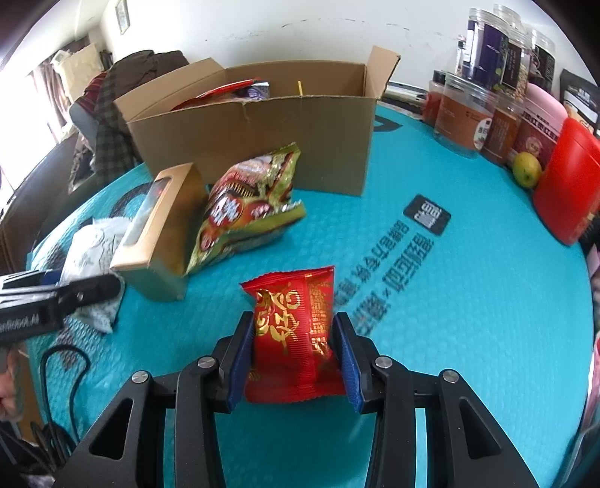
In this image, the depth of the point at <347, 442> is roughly 8.7 centimeters.
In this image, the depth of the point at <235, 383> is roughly 7.0 centimeters.
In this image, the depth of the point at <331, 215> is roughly 17.7 centimeters.
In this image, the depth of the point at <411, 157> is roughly 22.8 centimeters.
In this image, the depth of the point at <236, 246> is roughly 14.5 centimeters.
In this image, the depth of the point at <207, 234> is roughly 13.4 centimeters.
